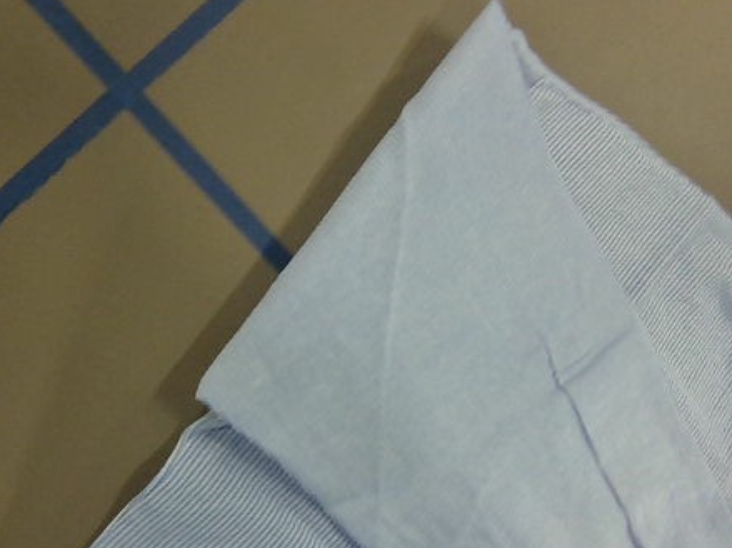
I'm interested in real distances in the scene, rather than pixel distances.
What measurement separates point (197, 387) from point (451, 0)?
8.56 inches

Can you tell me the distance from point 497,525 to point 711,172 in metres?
0.23

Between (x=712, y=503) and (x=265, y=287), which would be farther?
(x=712, y=503)

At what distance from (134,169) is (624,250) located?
254mm

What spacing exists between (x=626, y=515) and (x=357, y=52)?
0.26 m

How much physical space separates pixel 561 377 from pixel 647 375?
5.7cm

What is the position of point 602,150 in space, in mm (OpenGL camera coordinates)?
(121, 63, -413)

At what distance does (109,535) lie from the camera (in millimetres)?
291

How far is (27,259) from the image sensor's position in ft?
0.93

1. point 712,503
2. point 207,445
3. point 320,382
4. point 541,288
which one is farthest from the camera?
point 712,503

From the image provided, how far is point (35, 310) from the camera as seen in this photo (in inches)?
11.20

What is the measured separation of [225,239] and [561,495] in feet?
0.68

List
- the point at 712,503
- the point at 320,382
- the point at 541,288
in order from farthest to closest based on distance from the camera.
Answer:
the point at 712,503, the point at 541,288, the point at 320,382

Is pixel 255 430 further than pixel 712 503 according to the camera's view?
No

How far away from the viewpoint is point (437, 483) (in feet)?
1.16

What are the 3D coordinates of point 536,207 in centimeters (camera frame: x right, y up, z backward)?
(8.3, 3.3, -39.3)

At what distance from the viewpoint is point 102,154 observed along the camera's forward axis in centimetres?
30.0

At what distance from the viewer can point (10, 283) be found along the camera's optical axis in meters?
0.28

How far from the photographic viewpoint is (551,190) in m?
0.40

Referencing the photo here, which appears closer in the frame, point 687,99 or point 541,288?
point 541,288

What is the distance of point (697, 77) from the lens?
1.481ft

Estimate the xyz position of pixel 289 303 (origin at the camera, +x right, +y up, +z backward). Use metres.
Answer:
(-0.032, -0.013, -0.325)

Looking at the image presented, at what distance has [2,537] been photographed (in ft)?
0.90
